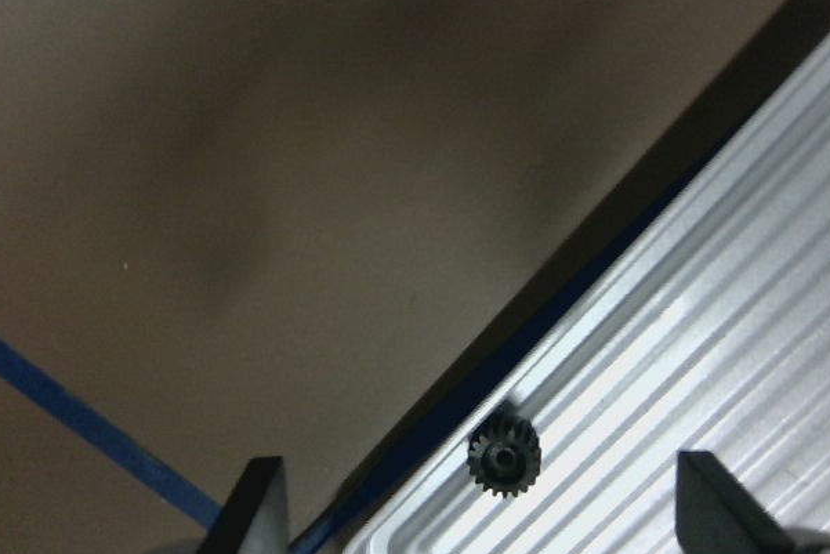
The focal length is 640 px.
Am I to the right of the gear, meaning I should slide left?
No.

how far is the gear in front of gripper along the direction its pointing
A rough figure will do.
28 mm.

